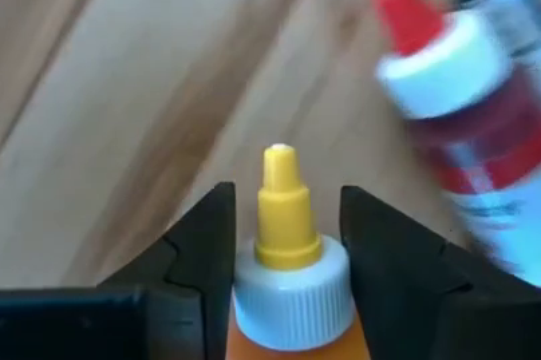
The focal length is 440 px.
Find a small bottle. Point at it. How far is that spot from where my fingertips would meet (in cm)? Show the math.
Where the fingertips would meet: pixel (300, 209), depth ~ 11.0 cm
Small bottle: pixel (500, 155), depth ~ 10.0 cm
Ahead = object depth - fingertip depth = 10.0 - 11.0 = -1.0 cm
Right of the fingertips ~ 4.6 cm
Down from the fingertips ~ -1.4 cm
Total distance = sqrt(ahead**2 + right**2 + down**2) = sqrt((-1.0)**2 + 4.6**2 + (-1.4)**2) = 4.9 cm
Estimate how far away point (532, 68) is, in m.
0.122
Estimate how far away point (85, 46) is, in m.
0.100
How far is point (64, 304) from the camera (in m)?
0.034
